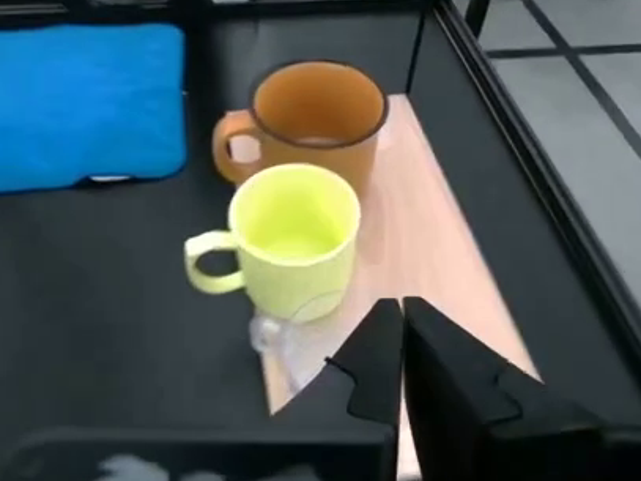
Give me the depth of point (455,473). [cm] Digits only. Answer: 6.8
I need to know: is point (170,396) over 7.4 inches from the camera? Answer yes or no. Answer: Yes
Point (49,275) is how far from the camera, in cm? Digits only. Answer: 45.5
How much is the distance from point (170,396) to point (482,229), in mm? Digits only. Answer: 327
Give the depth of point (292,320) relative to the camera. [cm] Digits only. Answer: 37.7
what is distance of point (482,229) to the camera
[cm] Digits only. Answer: 50.9
